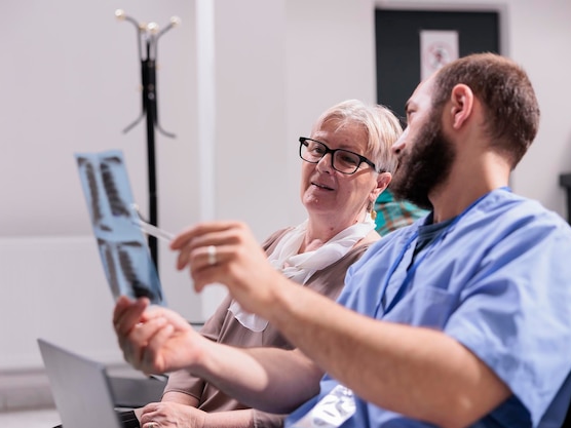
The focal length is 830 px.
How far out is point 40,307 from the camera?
14.6 ft

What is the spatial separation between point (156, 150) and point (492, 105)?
366cm

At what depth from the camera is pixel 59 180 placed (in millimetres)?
4651

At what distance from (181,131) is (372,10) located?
135 cm

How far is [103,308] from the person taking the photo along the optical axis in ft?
15.1

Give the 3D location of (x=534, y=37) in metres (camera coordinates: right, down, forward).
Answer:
(1.57, -1.12, 5.26)

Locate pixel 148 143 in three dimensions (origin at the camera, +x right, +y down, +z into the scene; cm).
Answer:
(-65, -34, 394)

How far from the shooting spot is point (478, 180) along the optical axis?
1264 millimetres

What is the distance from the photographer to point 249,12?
3.84 m

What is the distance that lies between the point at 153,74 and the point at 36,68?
3.38ft

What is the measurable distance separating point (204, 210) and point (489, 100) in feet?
10.4

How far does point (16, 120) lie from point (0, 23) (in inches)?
21.4

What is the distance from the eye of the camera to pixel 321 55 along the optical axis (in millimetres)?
4896

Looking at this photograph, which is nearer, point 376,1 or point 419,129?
point 419,129

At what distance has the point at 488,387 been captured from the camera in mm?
1013

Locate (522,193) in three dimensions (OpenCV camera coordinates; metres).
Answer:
(1.49, -0.13, 5.23)

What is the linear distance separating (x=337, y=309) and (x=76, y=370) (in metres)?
0.36

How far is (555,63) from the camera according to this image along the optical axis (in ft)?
17.4

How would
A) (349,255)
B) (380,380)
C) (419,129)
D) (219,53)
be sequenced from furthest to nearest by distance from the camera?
1. (219,53)
2. (349,255)
3. (419,129)
4. (380,380)

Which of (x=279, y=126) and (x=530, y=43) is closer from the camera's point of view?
(x=279, y=126)

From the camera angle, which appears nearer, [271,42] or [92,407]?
[92,407]

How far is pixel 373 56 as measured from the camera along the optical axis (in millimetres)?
4961

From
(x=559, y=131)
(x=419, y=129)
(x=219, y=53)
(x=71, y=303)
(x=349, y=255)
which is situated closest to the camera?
(x=419, y=129)
